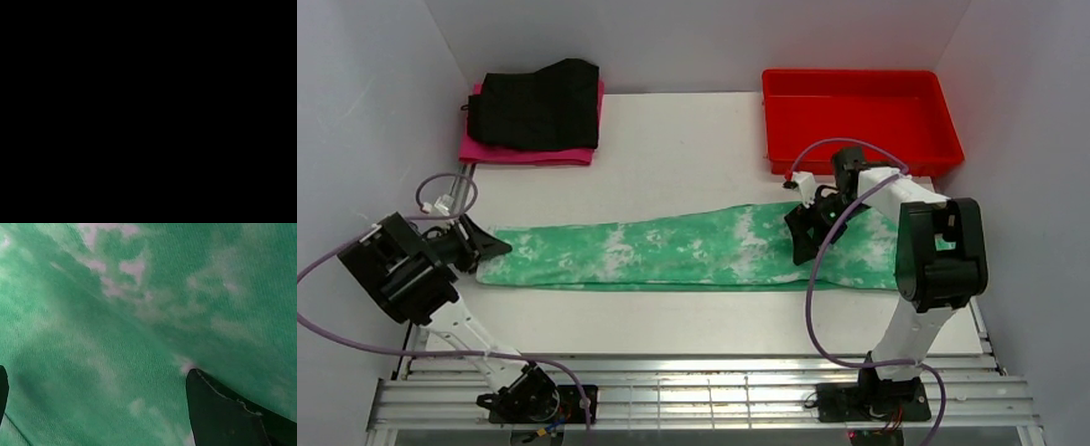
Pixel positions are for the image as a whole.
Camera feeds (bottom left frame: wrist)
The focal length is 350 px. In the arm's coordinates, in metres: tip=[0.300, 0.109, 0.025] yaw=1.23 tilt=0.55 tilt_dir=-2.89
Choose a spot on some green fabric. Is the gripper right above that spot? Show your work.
Green fabric: pixel (120, 279)
Spot straight below the gripper: (96, 377)
Error right in the picture ≈ 0.015 m
Error up in the picture ≈ 0.048 m
Picture right, in the arm's axes = (cos(yaw), sin(yaw)) = (cos(1.23), sin(1.23)) = (0.334, 0.942)
Picture up, in the arm's axes = (-sin(yaw), cos(yaw)) = (-0.942, 0.334)
Move = error right × picture right + error up × picture up = 0.015 × (0.334, 0.942) + 0.048 × (-0.942, 0.334) = (-0.040, 0.030) m
Target = tip + move = (0.300, 0.109) + (-0.040, 0.030) = (0.260, 0.139) m
Distance to move = √((-0.040)² + 0.030²) = 0.050 m
Lined up (within 0.02 m)? 0.050 ≥ 0.02, so no
